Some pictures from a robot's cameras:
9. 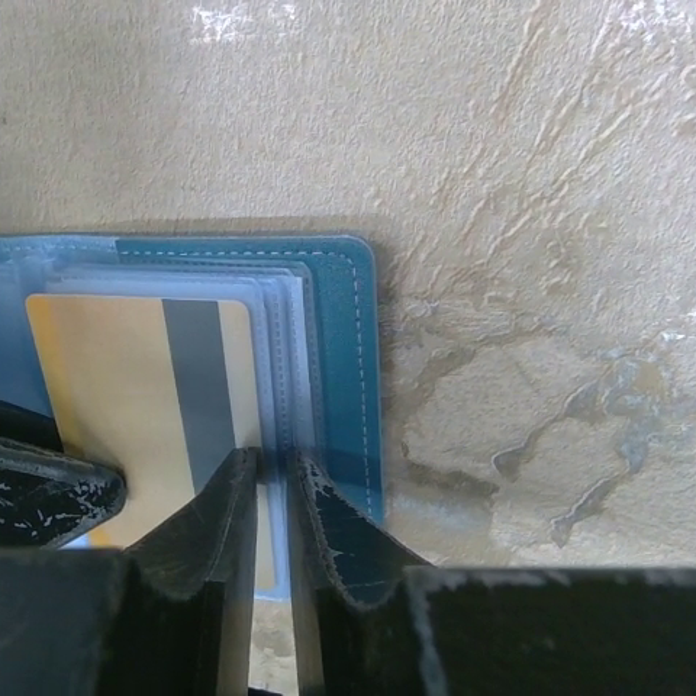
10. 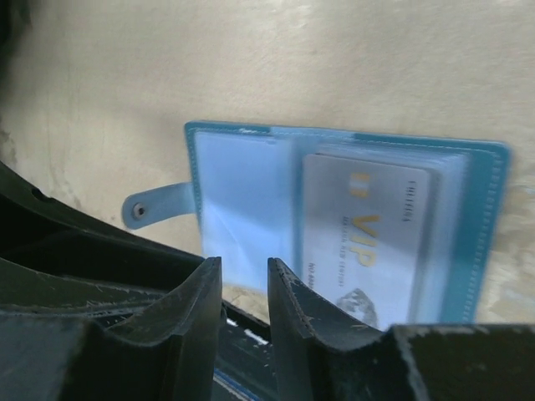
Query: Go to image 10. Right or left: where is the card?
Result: Right.
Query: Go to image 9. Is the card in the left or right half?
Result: Left.
